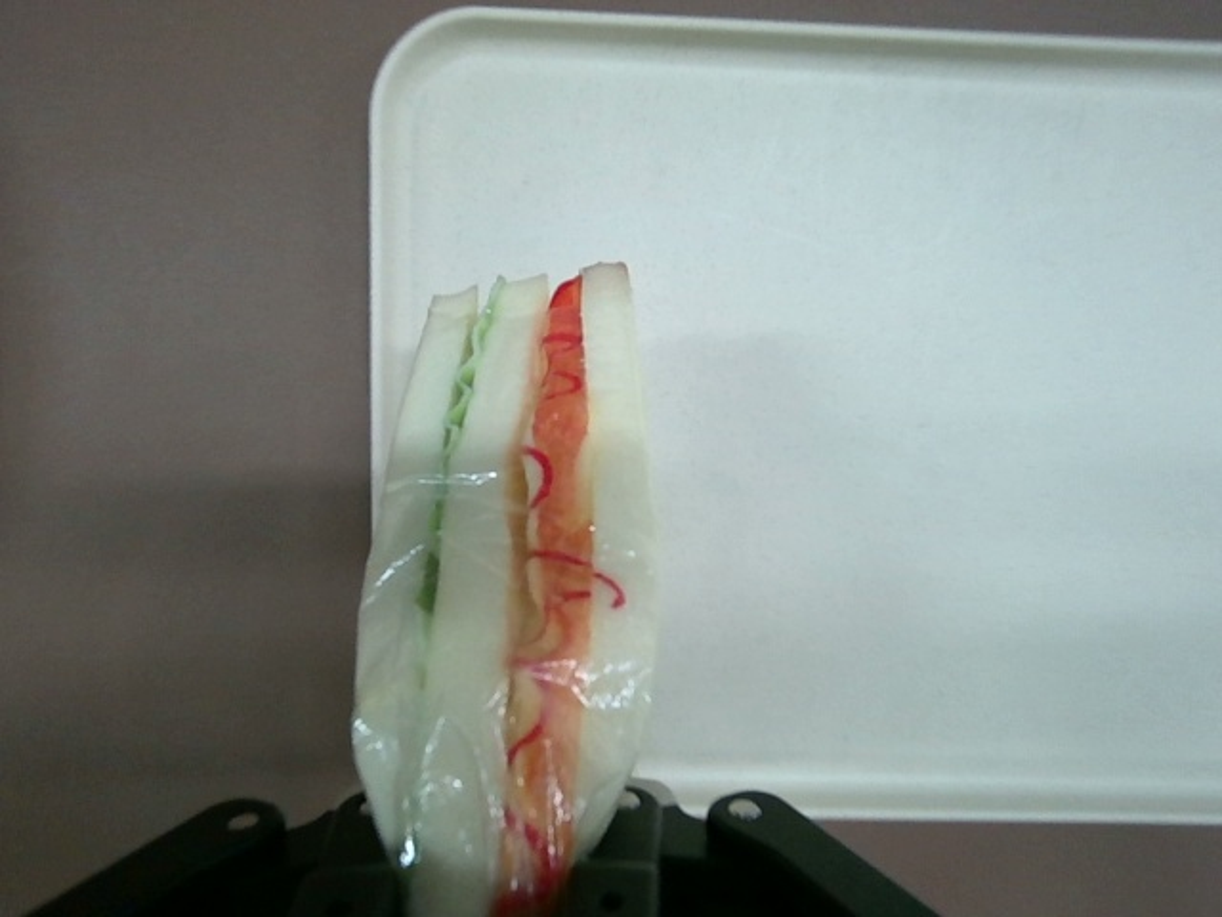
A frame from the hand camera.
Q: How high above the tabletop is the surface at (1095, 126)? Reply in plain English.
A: Its height is 0.0 in.
